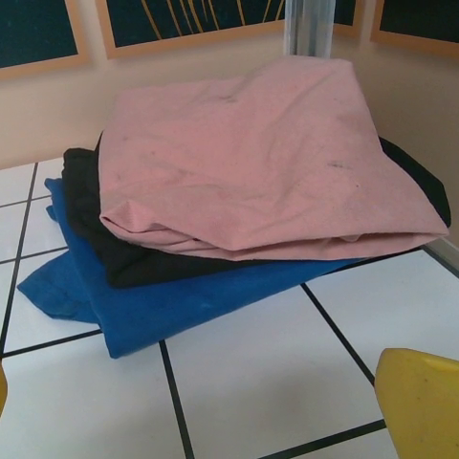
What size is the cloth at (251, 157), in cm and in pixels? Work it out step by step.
Physical size ~ 19.9 cm
Edge pixels: (99, 159), (386, 157)
Size in pixels = sqrt((386 - 99)**2 + (159 - 157)**2) = 287 px
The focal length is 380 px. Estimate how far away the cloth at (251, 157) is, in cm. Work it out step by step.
Distance = focal length * physical size / size in pixels = 380 * 19.9 / 287 = 26.3 cm
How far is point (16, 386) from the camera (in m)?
0.213
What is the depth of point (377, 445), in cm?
16.7
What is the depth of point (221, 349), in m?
0.217
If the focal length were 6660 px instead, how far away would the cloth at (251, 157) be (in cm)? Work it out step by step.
Distance = focal length * physical size / size in pixels = 6660 * 19.9 / 287 = 461.8 cm
